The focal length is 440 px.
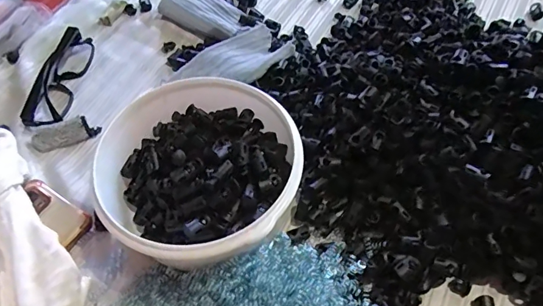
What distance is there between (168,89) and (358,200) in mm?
192

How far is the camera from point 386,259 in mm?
343

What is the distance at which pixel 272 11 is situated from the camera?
549 millimetres

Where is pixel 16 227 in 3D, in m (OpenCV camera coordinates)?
(-0.204, 0.059, 0.352)

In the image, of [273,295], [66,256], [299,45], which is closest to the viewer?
[273,295]

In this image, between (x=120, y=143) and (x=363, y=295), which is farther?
(x=120, y=143)

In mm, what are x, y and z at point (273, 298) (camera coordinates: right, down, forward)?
(2, 106, 319)

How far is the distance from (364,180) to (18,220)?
0.288 meters

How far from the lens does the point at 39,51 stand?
51.0 centimetres

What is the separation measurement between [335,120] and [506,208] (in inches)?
6.14

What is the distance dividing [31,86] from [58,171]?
0.107m

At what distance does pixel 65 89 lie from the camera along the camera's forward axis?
19.80 inches

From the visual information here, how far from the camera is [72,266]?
1.144 feet

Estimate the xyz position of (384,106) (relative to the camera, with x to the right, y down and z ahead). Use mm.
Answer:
(101, -41, 394)

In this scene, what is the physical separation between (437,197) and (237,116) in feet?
0.607

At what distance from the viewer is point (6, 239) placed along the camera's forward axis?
351 mm

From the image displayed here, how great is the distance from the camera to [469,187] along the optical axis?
13.82 inches

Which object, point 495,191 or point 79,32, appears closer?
point 495,191

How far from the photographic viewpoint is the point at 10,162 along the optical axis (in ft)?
1.259

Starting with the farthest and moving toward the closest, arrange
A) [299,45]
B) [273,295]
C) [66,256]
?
[299,45]
[66,256]
[273,295]

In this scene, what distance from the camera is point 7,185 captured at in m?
0.374

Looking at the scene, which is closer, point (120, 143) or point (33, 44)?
point (120, 143)

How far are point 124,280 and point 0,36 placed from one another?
1.152 feet
